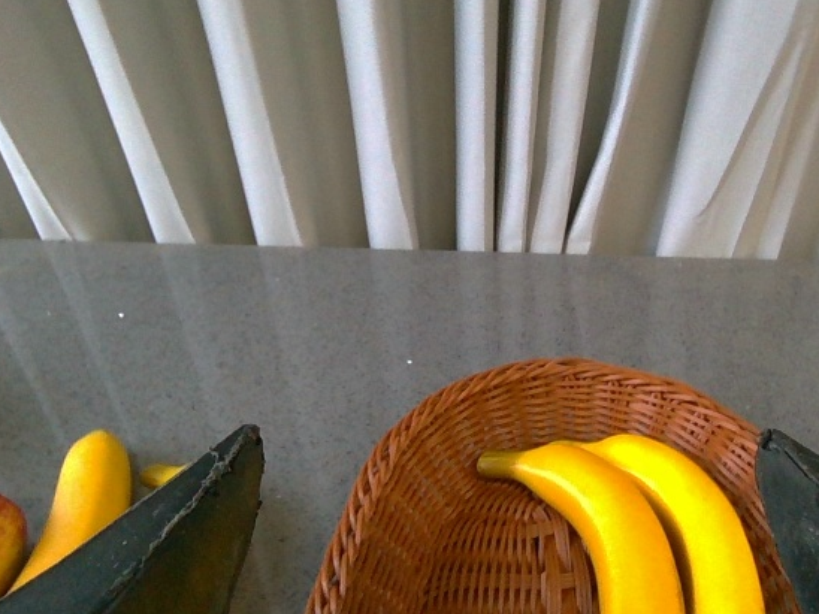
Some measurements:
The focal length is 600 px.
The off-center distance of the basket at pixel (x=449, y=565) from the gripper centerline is 0.015 m to the left.
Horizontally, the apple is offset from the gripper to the left.
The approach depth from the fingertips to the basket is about 0.138 m.
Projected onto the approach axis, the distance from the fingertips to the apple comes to 0.130 m.
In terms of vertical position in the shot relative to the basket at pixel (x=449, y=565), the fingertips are further up.
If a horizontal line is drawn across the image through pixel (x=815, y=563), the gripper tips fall above it.
